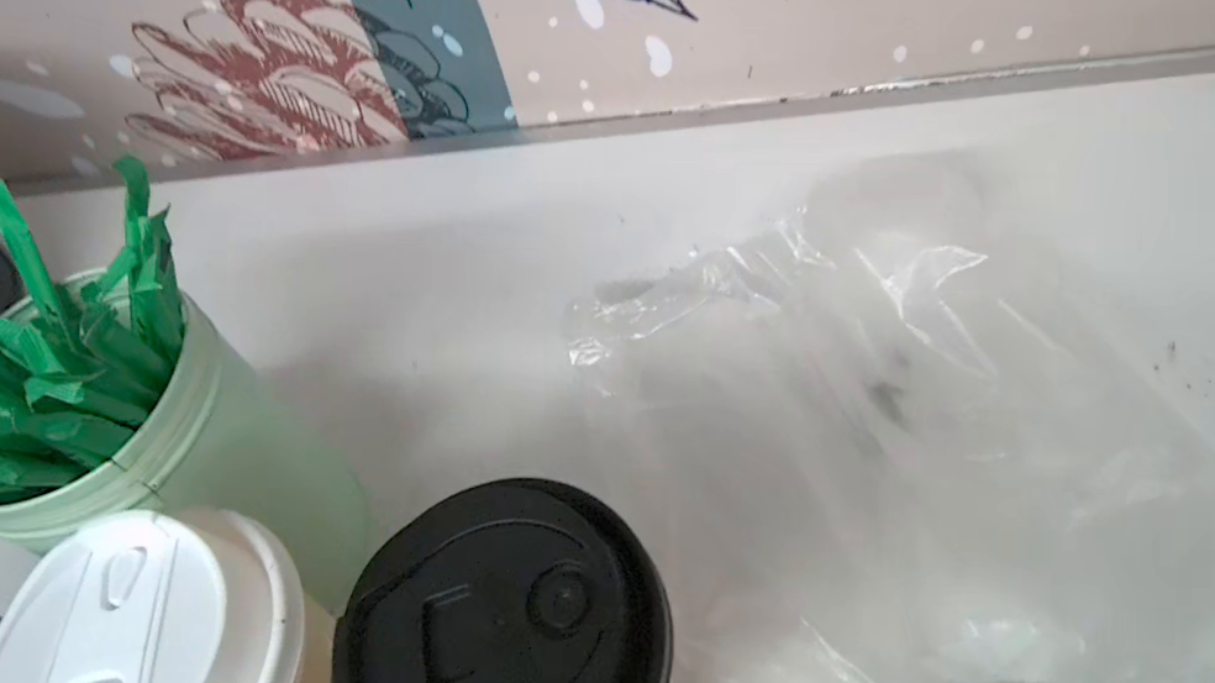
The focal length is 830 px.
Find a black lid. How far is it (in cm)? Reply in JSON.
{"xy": [504, 665], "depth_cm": 20.0}
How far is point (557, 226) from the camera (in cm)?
53.5
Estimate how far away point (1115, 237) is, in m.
0.459
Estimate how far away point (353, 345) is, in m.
0.509
